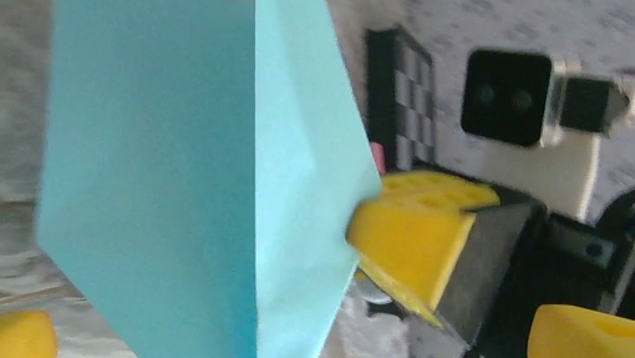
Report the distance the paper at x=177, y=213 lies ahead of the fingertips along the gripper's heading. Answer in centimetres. 7.4
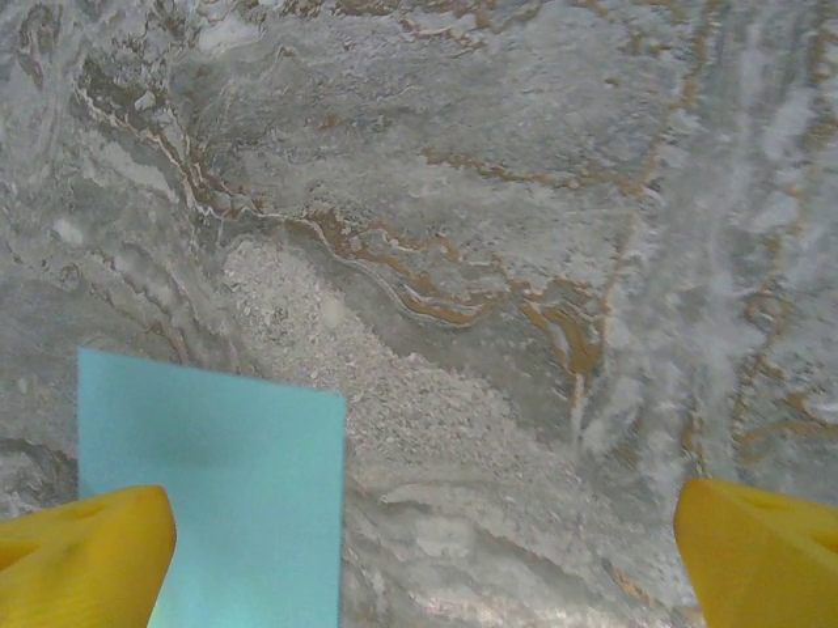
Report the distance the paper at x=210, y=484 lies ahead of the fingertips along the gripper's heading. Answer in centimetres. 11.5
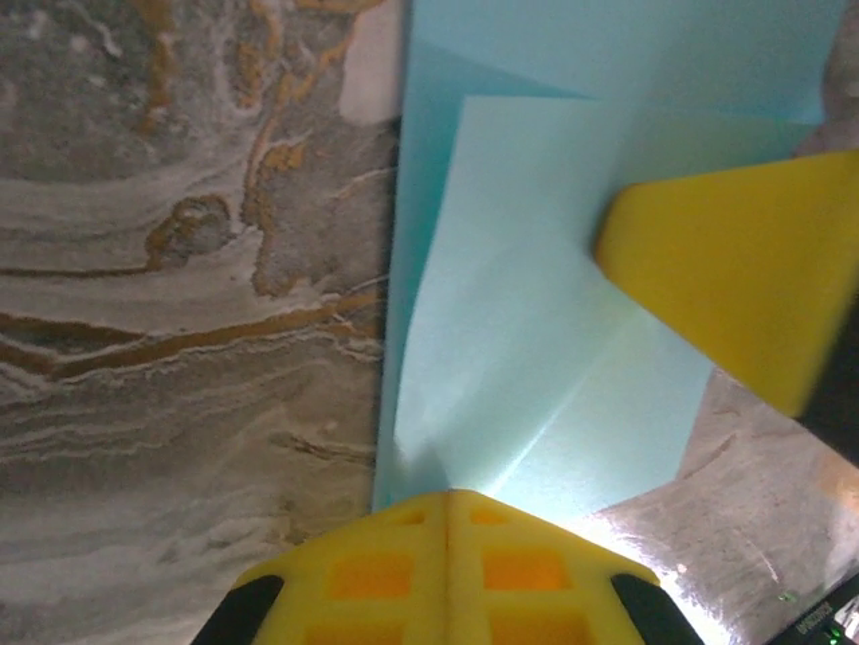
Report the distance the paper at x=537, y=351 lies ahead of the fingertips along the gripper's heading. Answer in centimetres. 1.6
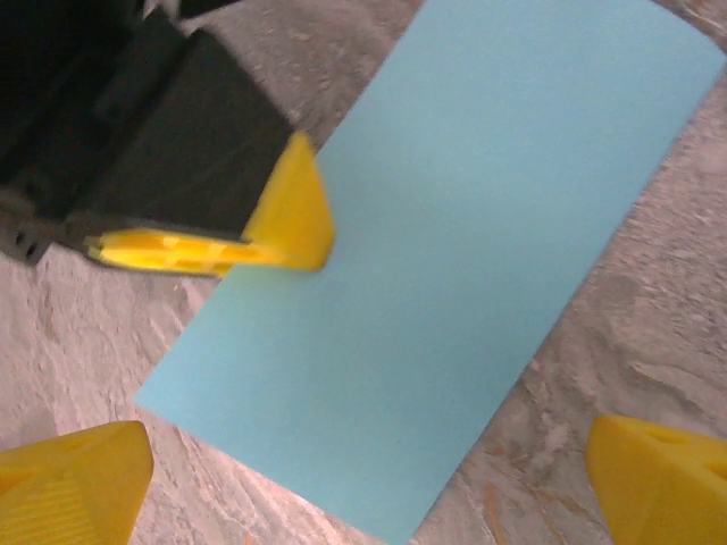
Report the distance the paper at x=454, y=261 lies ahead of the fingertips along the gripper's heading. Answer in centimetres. 7.2
